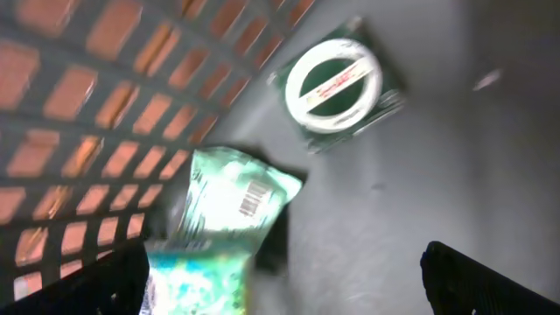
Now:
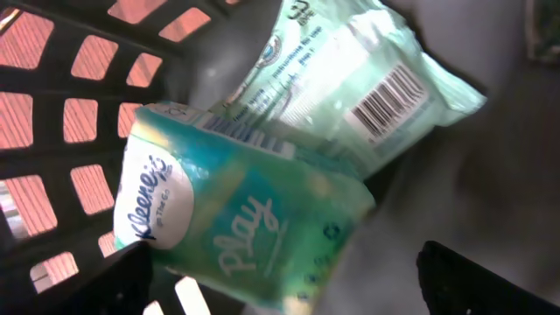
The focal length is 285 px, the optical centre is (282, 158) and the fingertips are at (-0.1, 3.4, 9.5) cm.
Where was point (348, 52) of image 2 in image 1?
[224, 186]
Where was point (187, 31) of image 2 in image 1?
[153, 197]
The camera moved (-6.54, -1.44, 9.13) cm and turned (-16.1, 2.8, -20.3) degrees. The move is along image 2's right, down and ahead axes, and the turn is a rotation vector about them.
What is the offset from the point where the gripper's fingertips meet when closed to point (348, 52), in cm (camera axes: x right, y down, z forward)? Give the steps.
Match in image 1: (224, 186)
Lens distortion: small
Corrected for the turn = (224, 186) rotated by (16.1, -2.8, 20.3) degrees = (216, 81)
Parallax in x = 216 - 348 = -132 px
Pixels from centre = 216 - 282 = -66 px
Depth = (focal length * move right - pixels from centre * move ahead) / parallax = (285 * (-6.54) - (-66) * 9.13) / (-132) = (-1863.9 - (-602.58)) / (-132) = -1261.32 / (-132) = 9.6 cm
Right of the camera = (x - centre x) * depth / focal length = (348 - 282) * 9.6 / 285 = 2.2 cm
Down from the camera = (y - centre y) * depth / focal length = (52 - 158) * 9.6 / 285 = -3.6 cm
Offset = (right, down, depth) - fingertips = (2.2, -3.6, 9.6) - (-0.1, 3.4, 9.5) = (2.3, -7.0, 0.1) cm
Would the fingertips close on that exact spot? no
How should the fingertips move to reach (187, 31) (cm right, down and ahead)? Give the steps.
Match in image 1: (153, 197)
Lens distortion: small
Corrected for the turn = (153, 197) rotated by (16.1, -2.8, 20.3) degrees = (141, 66)
Parallax in x = 141 - 187 = -46 px
Pixels from centre = 141 - 282 = -141 px
Depth = (focal length * move right - pixels from centre * move ahead) / parallax = (285 * (-6.54) - (-141) * 9.13) / (-46) = (-1863.9 - (-1287.33)) / (-46) = -576.57 / (-46) = 12.5 cm
Right of the camera = (x - centre x) * depth / focal length = (187 - 282) * 12.5 / 285 = -4.2 cm
Down from the camera = (y - centre y) * depth / focal length = (31 - 158) * 12.5 / 285 = -5.6 cm
Offset = (right, down, depth) - fingertips = (-4.2, -5.6, 12.5) - (-0.1, 3.4, 9.5) = (-4.1, -9.0, 3.0) cm
Would the fingertips close on that exact spot? no
